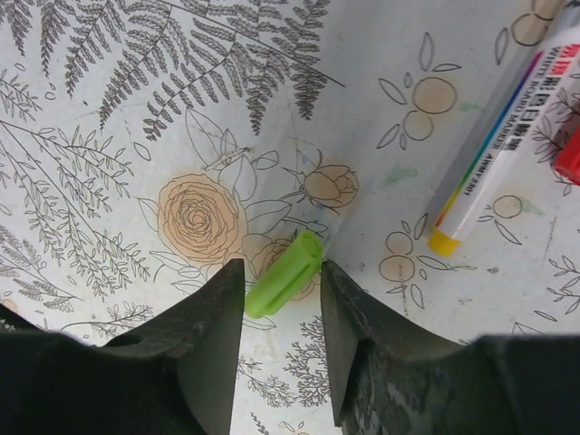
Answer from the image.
Q: In the camera image, the pen at column 495, row 154 is absent from which side of the lime green cap at column 285, row 275: left or right?
A: left
Q: If the photo were a map with north at the top, would the lime green cap at column 285, row 275 be north of the pen at column 495, row 154?
A: no
Q: If you swept your eyes down from the top edge of the picture, which of the pen at column 495, row 154 or the lime green cap at column 285, row 275 would you come to first?
A: the pen
Q: If the image were wrongly displayed as its mirror image, which way would one look from the lime green cap at column 285, row 275 to find the pen at column 495, row 154, right or left?
A: left
